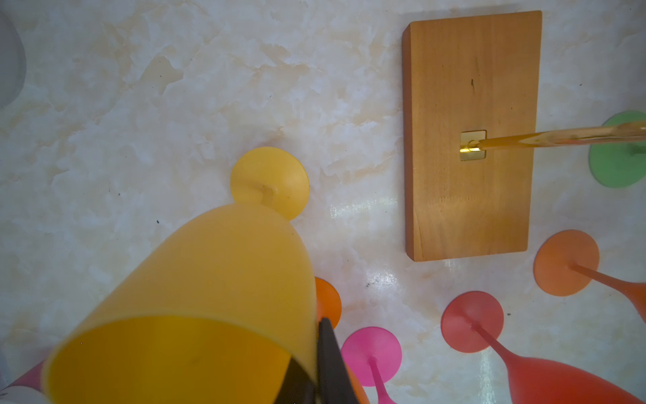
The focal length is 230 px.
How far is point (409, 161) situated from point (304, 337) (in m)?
0.198

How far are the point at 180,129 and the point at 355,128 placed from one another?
0.586 ft

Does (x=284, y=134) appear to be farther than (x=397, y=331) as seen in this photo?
No

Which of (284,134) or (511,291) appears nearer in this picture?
(284,134)

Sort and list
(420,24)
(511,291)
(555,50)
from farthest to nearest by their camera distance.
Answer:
(511,291), (555,50), (420,24)

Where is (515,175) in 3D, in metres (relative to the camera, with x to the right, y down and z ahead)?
(0.199, -0.025, 0.223)

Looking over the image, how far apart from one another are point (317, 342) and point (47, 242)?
0.335 m

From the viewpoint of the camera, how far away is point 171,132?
0.230 m

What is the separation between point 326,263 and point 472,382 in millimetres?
238

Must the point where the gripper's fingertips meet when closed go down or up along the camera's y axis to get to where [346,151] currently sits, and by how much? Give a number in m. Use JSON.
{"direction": "up", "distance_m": 0.100}

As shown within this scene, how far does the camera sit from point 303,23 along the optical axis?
217 millimetres

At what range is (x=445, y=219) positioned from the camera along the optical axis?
22.8cm

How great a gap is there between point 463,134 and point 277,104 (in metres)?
0.184

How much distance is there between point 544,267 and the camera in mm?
261

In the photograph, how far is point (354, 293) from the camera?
0.261m

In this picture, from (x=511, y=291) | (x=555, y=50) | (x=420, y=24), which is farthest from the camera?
(x=511, y=291)

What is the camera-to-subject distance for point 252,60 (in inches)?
8.72

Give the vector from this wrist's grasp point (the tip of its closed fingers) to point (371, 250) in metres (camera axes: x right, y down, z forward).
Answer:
(0.065, 0.000, 0.159)

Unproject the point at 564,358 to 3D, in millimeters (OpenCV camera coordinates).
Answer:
(311, 181, 281)

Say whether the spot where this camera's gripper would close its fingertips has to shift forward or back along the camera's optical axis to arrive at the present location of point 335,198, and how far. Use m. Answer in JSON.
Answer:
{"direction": "forward", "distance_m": 0.149}

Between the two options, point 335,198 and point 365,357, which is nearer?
point 335,198

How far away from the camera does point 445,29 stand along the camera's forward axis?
20.2 centimetres

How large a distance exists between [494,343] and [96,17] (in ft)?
1.631

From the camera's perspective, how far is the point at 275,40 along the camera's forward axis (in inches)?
8.63

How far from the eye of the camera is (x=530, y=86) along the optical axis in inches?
8.31

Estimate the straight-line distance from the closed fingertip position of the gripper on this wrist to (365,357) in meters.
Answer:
0.226

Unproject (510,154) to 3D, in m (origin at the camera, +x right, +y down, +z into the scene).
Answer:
(0.192, -0.044, 0.220)
